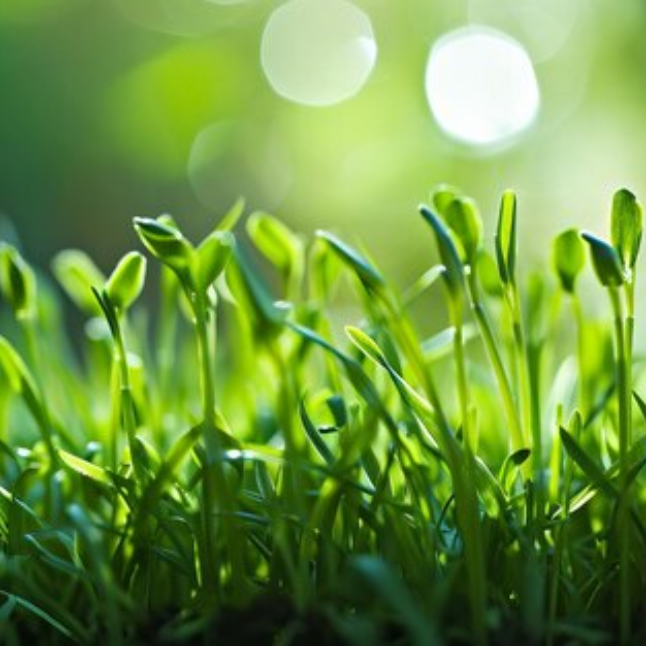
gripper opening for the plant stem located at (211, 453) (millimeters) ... 2
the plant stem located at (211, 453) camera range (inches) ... 8
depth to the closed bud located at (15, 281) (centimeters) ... 25
